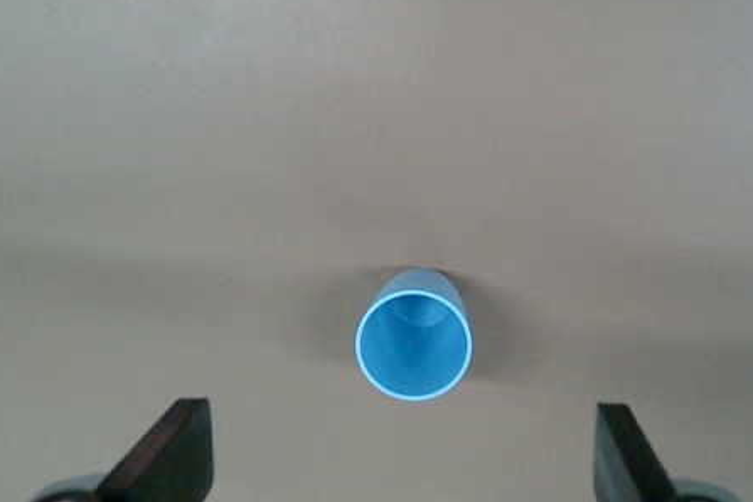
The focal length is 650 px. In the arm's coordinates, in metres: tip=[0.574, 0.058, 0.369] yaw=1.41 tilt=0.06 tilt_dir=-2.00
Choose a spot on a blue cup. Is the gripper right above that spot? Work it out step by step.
Blue cup: pixel (411, 339)
Spot straight below the gripper: (461, 208)
Offset right in the picture ≈ -0.040 m
Offset up in the picture ≈ -0.103 m
Picture right, in the arm's axes = (cos(yaw), sin(yaw)) = (cos(1.41), sin(1.41)) = (0.160, 0.987)
Picture up, in the arm's axes = (-sin(yaw), cos(yaw)) = (-0.987, 0.160)
Move = offset right · picture right + offset up · picture up = -0.040 · (0.160, 0.987) + (-0.103) · (-0.987, 0.160) = (0.095, -0.056) m
Target = tip + move = (0.574, 0.058) + (0.095, -0.056) = (0.669, 0.002) m
Distance to move = √(0.095² + (-0.056)²) = 0.110 m
Lined up (within 0.02 m)? 0.110 ≥ 0.02, so no
